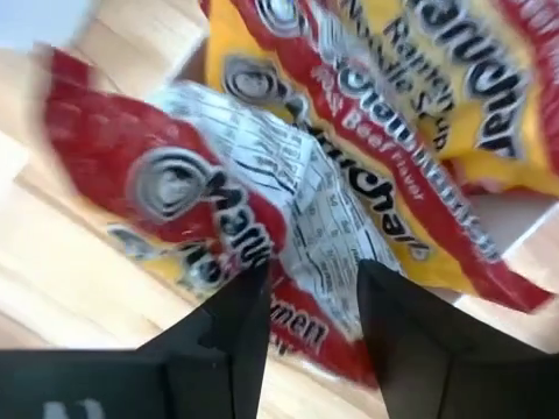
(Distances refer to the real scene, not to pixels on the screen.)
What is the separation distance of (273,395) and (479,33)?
0.228 metres

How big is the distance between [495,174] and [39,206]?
233mm

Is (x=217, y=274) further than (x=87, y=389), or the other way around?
(x=217, y=274)

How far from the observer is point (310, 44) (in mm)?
106

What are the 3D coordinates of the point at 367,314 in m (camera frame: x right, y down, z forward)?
(0.022, 0.026, 0.093)

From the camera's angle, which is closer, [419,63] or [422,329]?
[422,329]

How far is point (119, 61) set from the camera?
20.1 centimetres

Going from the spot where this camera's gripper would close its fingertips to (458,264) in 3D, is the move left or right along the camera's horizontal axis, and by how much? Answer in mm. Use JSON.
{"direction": "right", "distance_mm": 47}

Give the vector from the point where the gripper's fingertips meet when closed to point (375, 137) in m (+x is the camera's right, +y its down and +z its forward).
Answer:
(0.017, -0.040, 0.003)

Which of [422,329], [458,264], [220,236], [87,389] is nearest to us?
[87,389]

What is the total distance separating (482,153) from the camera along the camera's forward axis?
11.4cm

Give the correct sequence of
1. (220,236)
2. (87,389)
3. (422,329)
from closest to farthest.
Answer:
(87,389), (422,329), (220,236)

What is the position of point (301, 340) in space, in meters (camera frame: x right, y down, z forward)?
(0.006, 0.037, 0.105)

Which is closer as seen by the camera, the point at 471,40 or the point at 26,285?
the point at 471,40

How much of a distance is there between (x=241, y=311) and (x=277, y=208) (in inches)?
1.32

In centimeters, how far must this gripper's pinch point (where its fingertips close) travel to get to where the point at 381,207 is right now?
3.0

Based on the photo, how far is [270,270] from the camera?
100 millimetres

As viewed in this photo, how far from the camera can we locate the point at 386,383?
3.27 inches

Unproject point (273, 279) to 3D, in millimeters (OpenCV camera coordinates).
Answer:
(-2, 19, 102)

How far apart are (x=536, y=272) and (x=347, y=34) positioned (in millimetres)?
194

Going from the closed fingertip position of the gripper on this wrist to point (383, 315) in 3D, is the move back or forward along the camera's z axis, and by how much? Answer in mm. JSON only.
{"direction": "back", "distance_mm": 26}

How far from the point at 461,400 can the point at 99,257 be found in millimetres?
217

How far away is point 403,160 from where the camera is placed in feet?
0.373

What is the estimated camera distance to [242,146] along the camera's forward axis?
98mm

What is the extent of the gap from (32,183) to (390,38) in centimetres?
20.7

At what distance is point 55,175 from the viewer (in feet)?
0.705

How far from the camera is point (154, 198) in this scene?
92mm
